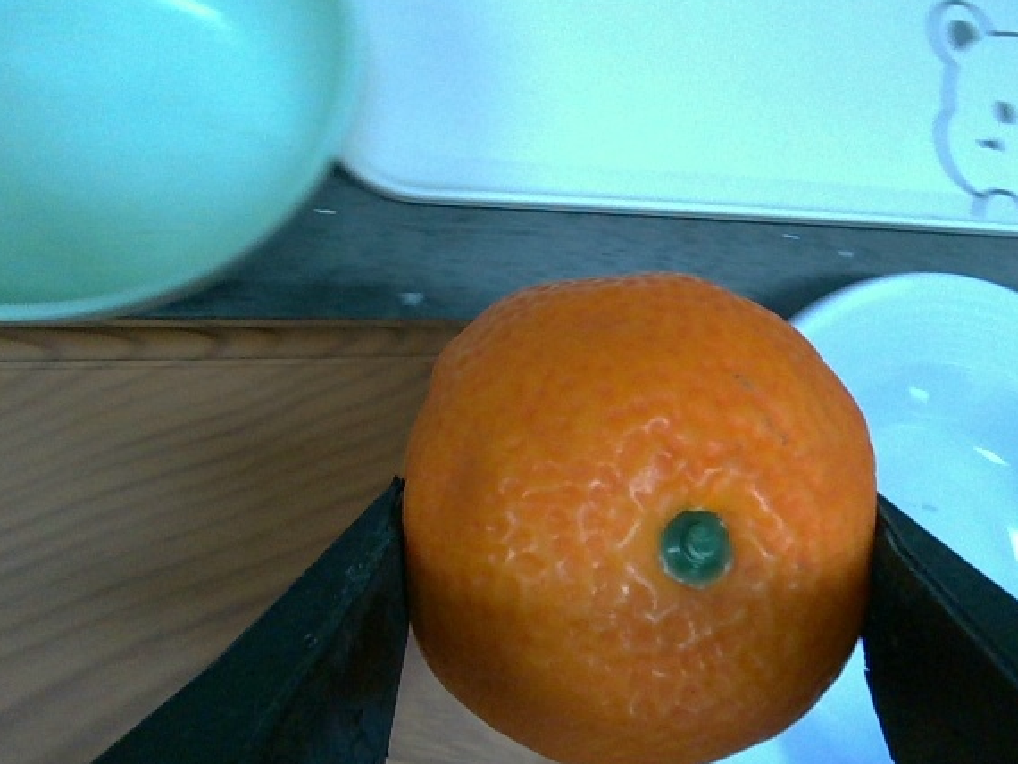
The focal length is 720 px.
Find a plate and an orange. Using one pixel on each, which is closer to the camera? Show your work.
Plate: at (979, 486), depth ~ 25.3 cm
Orange: at (640, 520), depth ~ 7.9 cm
Compare the depths: 7.9 < 25.3
Answer: orange
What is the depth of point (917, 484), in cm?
24.6
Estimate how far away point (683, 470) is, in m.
0.080
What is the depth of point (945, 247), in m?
0.288
